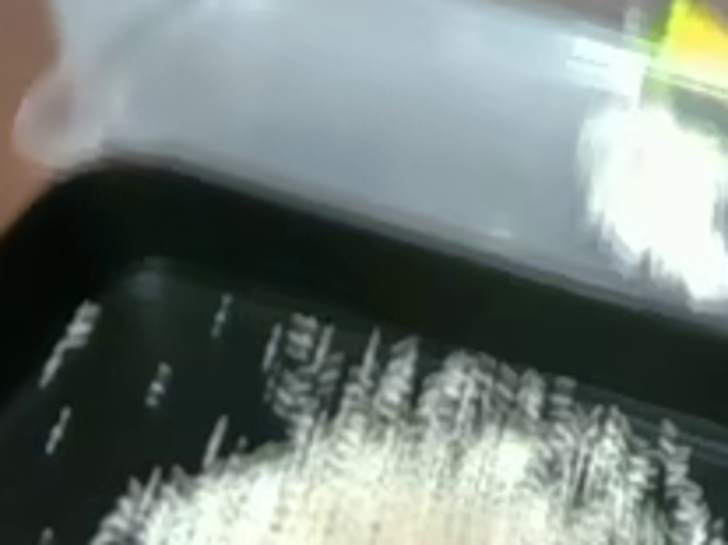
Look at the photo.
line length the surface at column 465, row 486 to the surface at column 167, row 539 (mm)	77
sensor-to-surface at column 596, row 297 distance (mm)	323
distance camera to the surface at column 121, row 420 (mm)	338
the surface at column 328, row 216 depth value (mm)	343
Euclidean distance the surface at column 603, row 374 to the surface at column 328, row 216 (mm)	93
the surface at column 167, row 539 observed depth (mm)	312
